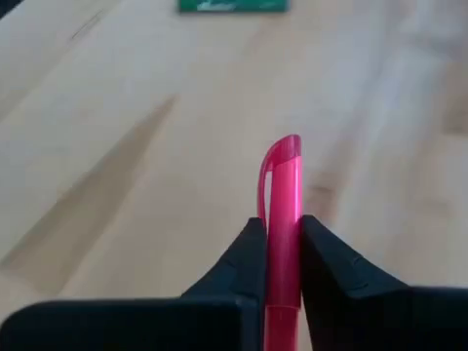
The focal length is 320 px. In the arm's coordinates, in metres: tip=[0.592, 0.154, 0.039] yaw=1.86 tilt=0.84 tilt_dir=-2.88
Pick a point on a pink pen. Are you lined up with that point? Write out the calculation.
Pink pen: pixel (280, 180)
Going straight down, the gripper lands at: (280, 230)
Error right in the image ≈ -0.001 m
Error up in the image ≈ 0.014 m
Image right, in the arm's axes = (cos(yaw), sin(yaw)) = (cos(1.86), sin(1.86)) = (-0.285, 0.958)
Image up, in the arm's axes = (-sin(yaw), cos(yaw)) = (-0.958, -0.285)
Move = error right * image right + error up * image up = -0.001 * (-0.285, 0.958) + 0.014 * (-0.958, -0.285) = (-0.013, -0.005) m
Target = tip + move = (0.592, 0.154) + (-0.013, -0.005) = (0.579, 0.149) m
Distance to move = sqrt((-0.013)^2 + (-0.005)^2) = 0.014 m
Lined up (within 0.02 m)? 0.014 < 0.02, so yes
